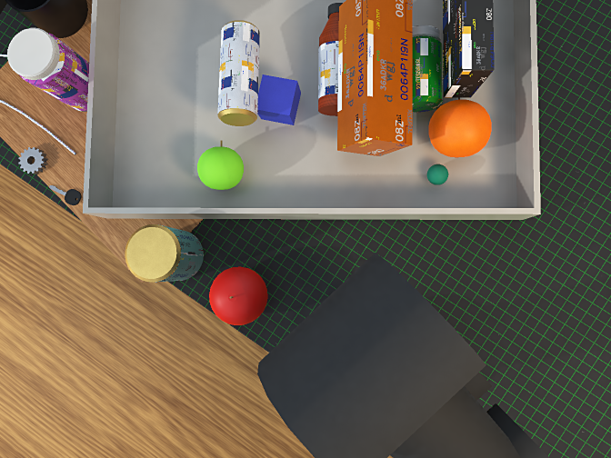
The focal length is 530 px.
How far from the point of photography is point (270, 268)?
0.773 metres

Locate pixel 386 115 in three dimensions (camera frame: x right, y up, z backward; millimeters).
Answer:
(100, 140, -661)

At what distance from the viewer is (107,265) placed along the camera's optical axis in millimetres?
1567

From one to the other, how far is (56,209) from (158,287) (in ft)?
1.303

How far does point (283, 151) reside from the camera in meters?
0.779

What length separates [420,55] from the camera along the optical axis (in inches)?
27.96

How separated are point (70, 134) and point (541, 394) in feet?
2.556

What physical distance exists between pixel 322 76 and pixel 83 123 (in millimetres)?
376

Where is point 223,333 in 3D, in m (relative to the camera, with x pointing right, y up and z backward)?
(-0.234, -0.299, -1.518)

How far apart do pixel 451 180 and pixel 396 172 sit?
7.7cm

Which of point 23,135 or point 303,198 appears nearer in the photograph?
point 303,198

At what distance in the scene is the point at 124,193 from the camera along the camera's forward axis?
79.8 centimetres

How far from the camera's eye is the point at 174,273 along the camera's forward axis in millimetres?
684

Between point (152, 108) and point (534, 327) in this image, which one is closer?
point (534, 327)

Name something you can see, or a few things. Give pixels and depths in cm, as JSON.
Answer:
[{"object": "block", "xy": [278, 99], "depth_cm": 73.5}, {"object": "can", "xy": [238, 74], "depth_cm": 70.1}, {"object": "jar", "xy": [50, 66], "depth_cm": 67.4}]

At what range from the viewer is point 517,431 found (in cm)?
49.4

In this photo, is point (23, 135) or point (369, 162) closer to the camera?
point (369, 162)

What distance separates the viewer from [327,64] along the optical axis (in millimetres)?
731
